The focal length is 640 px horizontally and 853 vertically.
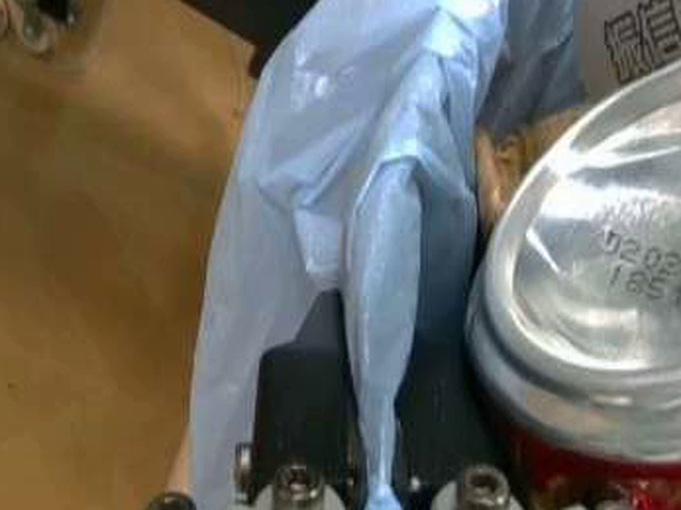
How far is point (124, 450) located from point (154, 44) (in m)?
0.811

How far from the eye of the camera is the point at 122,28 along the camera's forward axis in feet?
4.759

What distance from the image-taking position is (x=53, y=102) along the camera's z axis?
1.221 metres

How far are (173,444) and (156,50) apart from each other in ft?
2.556

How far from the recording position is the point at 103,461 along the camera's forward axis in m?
0.897

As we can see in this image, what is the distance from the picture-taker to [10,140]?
1.120m

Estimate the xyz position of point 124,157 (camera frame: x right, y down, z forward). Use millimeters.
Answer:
(-427, -142, 1243)

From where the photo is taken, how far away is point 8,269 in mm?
982

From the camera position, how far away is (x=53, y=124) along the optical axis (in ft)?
3.911

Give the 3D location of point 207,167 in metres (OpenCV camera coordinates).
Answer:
(-0.285, -0.137, 1.353)

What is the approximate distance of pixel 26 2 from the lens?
120.2 cm

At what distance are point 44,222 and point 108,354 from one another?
0.722ft

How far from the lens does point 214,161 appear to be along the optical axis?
1.373m

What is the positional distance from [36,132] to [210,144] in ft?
1.213

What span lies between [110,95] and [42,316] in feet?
1.554

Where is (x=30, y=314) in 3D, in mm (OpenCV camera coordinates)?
(-487, 70, 961)

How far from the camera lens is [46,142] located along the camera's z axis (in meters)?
1.160
